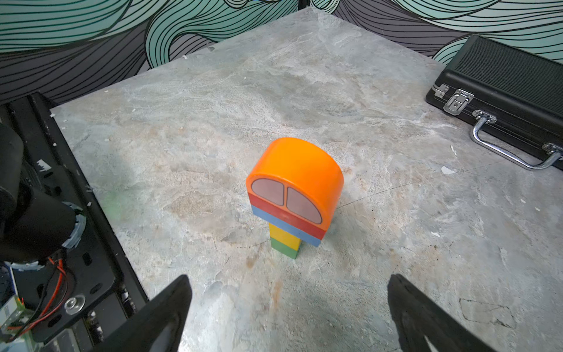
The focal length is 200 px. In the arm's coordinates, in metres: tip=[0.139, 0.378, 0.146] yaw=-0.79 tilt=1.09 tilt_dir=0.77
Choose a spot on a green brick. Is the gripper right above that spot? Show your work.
Green brick: pixel (278, 246)
Where the gripper would land: (283, 309)
Gap right in the picture ~ -0.007 m
Gap up in the picture ~ 0.055 m
Picture right, in the arm's axes = (cos(yaw), sin(yaw)) = (cos(-0.79), sin(-0.79)) = (0.704, -0.710)
Picture up, in the arm's axes = (-sin(yaw), cos(yaw)) = (0.710, 0.704)
Move = gap right * picture right + gap up * picture up = -0.007 * (0.704, -0.710) + 0.055 * (0.710, 0.704) = (0.034, 0.044) m
New position = tip + move = (0.139, 0.378) + (0.034, 0.044) = (0.173, 0.422) m
Distance to move = sqrt(0.034**2 + 0.044**2) = 0.056 m
Lined up (within 0.02 m)? 0.056 >= 0.02, so no
